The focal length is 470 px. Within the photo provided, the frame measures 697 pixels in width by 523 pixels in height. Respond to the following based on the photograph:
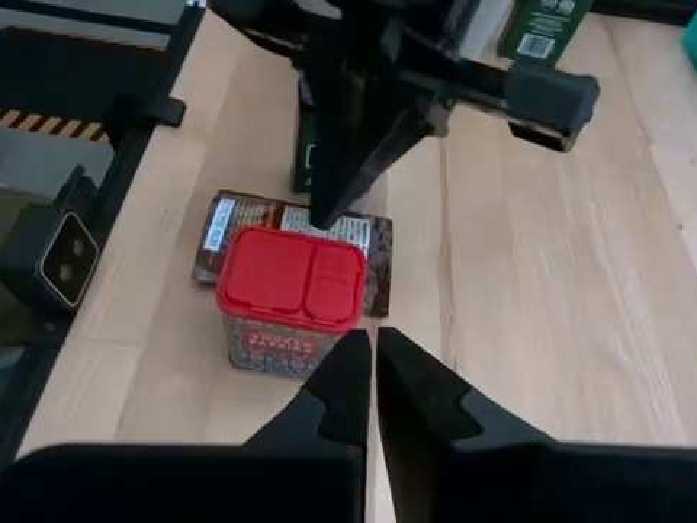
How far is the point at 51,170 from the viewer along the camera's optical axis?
128.1 cm

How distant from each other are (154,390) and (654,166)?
0.433 meters

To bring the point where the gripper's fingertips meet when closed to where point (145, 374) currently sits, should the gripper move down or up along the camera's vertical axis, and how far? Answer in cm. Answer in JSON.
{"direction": "down", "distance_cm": 4.5}

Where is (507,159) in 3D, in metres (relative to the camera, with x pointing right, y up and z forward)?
(0.131, 0.084, 0.393)

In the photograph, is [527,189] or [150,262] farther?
[527,189]

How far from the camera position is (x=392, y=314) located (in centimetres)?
30.1

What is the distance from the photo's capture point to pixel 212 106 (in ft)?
1.236

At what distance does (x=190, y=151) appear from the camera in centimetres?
34.9

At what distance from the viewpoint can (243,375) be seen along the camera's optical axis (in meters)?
0.266

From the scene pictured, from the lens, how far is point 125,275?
11.36 inches

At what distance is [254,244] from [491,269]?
0.183 m

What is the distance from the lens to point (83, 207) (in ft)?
0.931

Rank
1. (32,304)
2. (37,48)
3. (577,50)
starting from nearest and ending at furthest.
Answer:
(32,304) → (577,50) → (37,48)

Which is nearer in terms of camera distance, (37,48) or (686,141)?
(686,141)

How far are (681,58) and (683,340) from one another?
35.6 cm

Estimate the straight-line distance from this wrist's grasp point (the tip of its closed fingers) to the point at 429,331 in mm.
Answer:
197

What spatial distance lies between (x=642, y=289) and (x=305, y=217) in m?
0.245

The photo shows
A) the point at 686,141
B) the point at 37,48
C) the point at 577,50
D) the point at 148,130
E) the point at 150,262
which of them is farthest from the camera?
the point at 37,48

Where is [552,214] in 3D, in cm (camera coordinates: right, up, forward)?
(15.6, 3.6, 36.7)

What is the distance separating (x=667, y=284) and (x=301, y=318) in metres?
0.288

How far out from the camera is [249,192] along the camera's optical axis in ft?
1.103

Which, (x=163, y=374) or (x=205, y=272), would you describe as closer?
(x=163, y=374)

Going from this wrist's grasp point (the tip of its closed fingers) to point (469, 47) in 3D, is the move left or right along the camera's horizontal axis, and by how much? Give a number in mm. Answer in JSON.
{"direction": "right", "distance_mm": 50}

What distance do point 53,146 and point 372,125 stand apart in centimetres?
144.7

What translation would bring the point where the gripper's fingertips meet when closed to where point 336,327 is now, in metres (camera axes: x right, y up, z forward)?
(-0.011, -0.010, 0.097)

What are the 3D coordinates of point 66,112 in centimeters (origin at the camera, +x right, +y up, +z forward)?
(-87.6, 46.1, 140.2)

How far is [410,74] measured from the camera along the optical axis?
0.204m
